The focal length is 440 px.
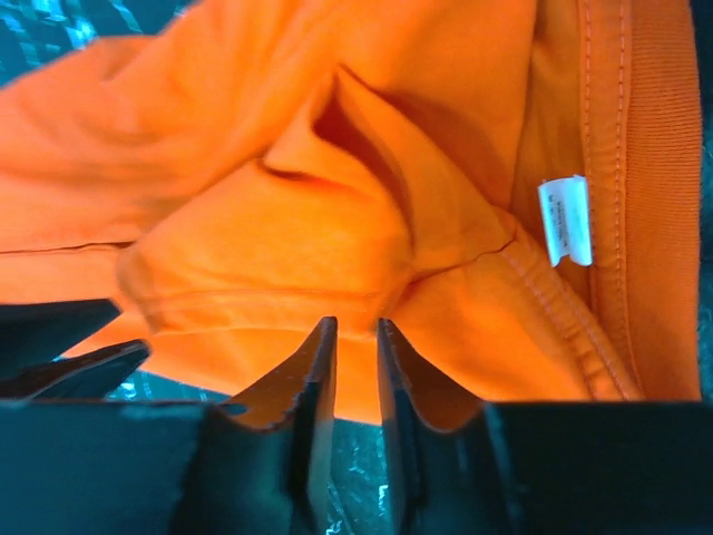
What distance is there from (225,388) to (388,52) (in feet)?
0.70

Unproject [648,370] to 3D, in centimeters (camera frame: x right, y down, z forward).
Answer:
(9.2, 3.1, 13.8)

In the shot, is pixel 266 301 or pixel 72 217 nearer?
pixel 266 301

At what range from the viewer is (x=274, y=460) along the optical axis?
63 mm

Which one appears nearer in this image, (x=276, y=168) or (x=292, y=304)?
(x=276, y=168)

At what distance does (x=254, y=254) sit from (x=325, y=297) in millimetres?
36

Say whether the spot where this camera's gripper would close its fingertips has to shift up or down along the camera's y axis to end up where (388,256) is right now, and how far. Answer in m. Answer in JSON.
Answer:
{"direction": "up", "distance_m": 0.025}

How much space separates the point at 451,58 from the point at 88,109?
0.20 meters

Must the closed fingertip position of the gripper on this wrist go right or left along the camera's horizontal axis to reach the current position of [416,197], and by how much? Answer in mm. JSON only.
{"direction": "right", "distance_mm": 20}

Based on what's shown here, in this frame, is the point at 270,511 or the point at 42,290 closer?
the point at 270,511

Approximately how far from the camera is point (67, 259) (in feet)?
1.00

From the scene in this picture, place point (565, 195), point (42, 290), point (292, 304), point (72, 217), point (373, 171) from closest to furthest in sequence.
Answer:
point (565, 195), point (373, 171), point (292, 304), point (72, 217), point (42, 290)

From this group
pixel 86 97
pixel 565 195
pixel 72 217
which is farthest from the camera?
pixel 72 217

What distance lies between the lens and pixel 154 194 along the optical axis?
0.23 m

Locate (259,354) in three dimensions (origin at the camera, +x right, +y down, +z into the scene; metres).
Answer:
(-0.055, 0.044, 0.234)

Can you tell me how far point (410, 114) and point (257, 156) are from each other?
6.7 cm

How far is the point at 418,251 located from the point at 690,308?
0.277 ft

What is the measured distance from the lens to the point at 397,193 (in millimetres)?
153

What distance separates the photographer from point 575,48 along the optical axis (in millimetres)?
111

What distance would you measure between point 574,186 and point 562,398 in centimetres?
6.9

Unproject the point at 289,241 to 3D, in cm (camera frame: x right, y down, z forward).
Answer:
(-2.9, -1.3, 17.8)

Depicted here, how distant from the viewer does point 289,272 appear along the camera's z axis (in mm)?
189

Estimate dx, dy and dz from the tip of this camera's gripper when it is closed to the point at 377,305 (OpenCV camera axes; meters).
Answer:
(0.008, -0.006, 0.026)

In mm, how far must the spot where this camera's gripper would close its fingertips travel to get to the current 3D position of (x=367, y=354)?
50

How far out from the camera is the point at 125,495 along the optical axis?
0.03m

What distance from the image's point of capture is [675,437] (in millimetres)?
33

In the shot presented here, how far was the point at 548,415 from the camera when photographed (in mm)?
34
